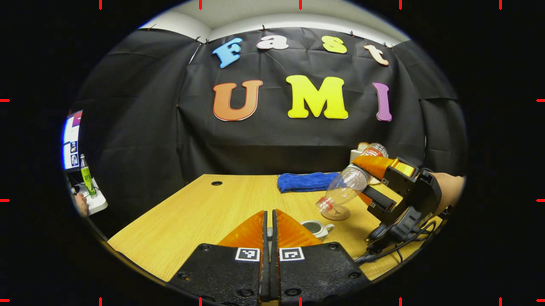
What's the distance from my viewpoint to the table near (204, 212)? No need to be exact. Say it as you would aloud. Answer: Thirty-one centimetres
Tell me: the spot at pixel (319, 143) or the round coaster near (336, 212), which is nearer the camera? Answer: The round coaster near (336, 212)
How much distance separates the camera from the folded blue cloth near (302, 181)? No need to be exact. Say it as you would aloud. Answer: Fifty-one centimetres
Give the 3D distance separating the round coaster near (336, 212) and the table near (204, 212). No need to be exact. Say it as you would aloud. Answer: Thirty-seven centimetres
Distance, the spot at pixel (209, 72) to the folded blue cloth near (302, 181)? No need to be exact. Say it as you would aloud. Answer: Ninety-two centimetres
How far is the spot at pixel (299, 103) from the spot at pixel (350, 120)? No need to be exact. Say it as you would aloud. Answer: Twenty-nine centimetres
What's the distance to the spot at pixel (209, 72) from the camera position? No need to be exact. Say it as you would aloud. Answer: Sixty-six centimetres
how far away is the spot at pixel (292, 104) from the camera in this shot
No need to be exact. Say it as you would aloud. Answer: Sixty-five centimetres
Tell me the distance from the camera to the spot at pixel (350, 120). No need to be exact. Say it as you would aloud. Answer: Sixty-two centimetres
